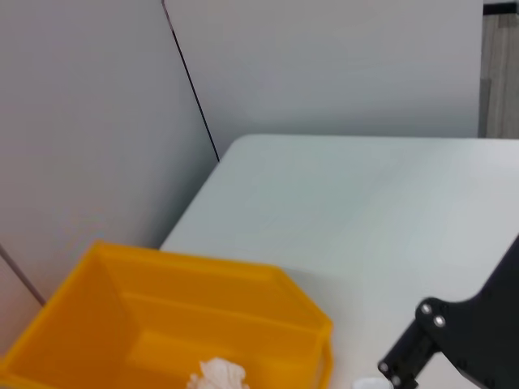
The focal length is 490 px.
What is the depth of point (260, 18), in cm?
65.1
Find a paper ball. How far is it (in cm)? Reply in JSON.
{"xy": [218, 376], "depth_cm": 39.9}
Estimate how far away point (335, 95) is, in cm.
69.7
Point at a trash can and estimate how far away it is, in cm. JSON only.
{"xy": [162, 315], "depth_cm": 47.4}
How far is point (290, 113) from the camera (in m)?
0.738
